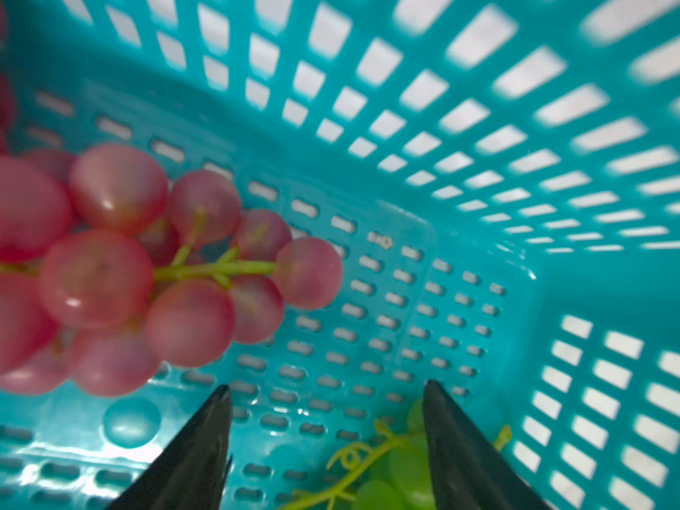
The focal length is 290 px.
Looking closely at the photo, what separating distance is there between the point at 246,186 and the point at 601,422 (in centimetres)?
15.0

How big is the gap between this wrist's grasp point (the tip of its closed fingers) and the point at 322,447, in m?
0.028

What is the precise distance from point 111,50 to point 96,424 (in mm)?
103

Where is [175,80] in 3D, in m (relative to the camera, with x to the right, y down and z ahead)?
(-0.046, -0.045, 0.075)

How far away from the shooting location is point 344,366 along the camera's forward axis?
0.111 metres

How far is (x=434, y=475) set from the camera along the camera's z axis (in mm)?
86

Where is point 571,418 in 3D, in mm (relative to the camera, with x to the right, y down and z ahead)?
(90, 60, 120)

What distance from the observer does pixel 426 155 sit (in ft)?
0.258

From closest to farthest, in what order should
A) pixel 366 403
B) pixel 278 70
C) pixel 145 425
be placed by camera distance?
pixel 278 70 → pixel 145 425 → pixel 366 403

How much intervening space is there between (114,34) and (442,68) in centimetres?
7.8

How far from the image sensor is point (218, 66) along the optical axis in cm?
6.7

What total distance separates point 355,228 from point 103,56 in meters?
0.087

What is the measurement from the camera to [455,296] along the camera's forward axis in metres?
0.122

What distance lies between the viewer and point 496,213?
0.099 m

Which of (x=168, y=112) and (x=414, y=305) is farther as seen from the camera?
(x=414, y=305)

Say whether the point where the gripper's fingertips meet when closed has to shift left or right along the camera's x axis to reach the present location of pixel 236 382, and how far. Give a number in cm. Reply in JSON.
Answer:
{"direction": "left", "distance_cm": 3.1}

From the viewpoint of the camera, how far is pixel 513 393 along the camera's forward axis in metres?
0.135

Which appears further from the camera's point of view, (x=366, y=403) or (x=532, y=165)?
(x=366, y=403)

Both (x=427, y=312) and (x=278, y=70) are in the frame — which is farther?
(x=427, y=312)

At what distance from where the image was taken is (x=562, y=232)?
3.93 inches

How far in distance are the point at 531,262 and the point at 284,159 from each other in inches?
4.35

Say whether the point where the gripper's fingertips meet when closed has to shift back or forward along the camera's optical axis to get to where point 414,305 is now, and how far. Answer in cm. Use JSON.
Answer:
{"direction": "forward", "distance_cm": 2.0}

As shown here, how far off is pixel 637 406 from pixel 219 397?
0.458 feet

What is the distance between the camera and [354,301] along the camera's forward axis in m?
0.108

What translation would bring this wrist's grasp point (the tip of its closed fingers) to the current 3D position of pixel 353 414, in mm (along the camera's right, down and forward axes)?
(10, 11, 19)

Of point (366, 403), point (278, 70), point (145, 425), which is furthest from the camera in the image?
point (366, 403)

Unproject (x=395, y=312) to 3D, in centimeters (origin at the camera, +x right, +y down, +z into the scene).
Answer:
(2.1, 2.1, 11.4)
